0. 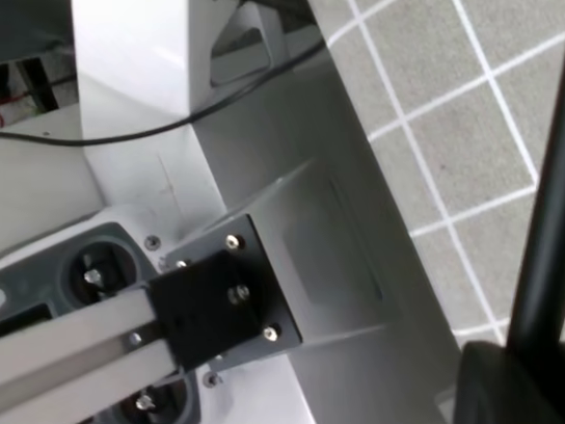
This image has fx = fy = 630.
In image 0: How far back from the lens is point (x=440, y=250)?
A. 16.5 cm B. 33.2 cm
B. 33.2 cm
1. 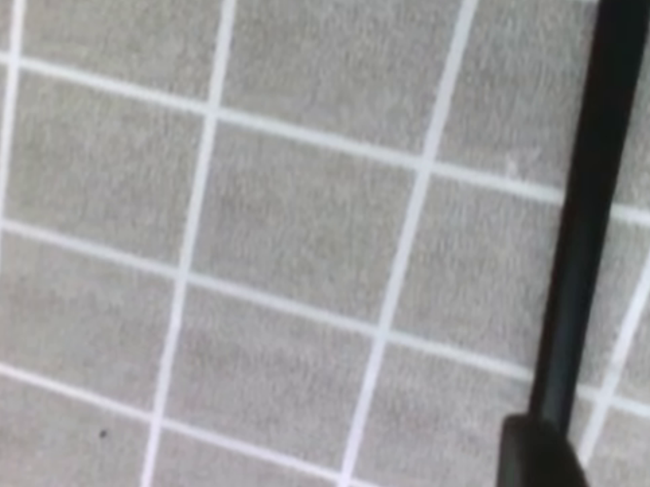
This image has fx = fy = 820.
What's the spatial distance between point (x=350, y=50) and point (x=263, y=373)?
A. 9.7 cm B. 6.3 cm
A. 9.7 cm
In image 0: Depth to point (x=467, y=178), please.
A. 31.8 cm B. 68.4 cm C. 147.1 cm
A. 31.8 cm
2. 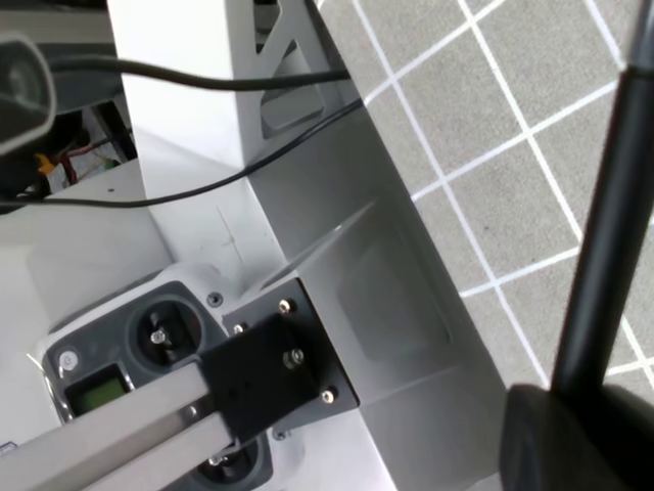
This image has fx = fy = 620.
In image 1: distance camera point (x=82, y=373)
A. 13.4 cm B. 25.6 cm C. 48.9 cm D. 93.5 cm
B. 25.6 cm
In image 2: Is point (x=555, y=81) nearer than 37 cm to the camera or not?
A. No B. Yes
B. Yes
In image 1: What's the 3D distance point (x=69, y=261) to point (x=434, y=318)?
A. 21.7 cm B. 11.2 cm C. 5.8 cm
B. 11.2 cm
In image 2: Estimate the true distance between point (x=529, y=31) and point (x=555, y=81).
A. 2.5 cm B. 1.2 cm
A. 2.5 cm
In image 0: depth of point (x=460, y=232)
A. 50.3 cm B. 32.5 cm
B. 32.5 cm
